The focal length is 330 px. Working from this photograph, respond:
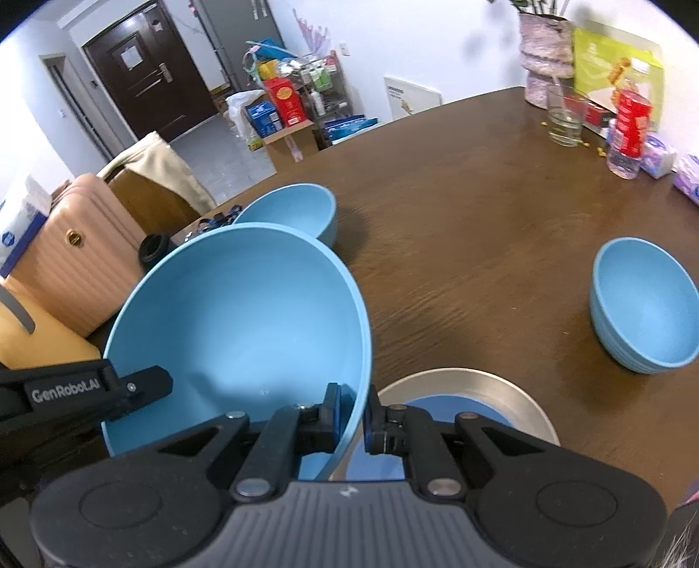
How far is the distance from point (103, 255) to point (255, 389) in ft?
1.448

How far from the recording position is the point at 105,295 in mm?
461

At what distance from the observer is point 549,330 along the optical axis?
0.999 feet

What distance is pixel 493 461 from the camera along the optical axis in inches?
2.48

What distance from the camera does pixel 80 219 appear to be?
1.161 ft

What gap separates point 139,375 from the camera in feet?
0.429

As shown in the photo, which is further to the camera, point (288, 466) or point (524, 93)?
point (524, 93)

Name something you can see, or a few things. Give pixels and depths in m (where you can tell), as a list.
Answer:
- blue plate [459, 406]
- large light-blue bowl [236, 315]: 0.187 m
- smaller blue bowl [292, 209]: 0.450 m
- glass [563, 114]
- metal plate [516, 398]: 0.258 m
- bottle [629, 130]

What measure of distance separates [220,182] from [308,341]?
2647 millimetres

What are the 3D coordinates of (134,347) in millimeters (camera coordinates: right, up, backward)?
(-120, -17, -151)

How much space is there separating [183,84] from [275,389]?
488.2 cm

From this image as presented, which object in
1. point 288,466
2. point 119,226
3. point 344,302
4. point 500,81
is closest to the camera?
point 288,466

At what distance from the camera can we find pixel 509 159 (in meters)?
0.472

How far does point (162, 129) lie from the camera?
3.456 meters

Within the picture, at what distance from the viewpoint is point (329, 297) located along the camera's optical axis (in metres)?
0.162

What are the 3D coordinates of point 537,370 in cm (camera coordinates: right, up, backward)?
(18.7, -5.5, -28.8)

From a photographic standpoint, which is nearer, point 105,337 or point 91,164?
point 105,337

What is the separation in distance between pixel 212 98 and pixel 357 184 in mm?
4496
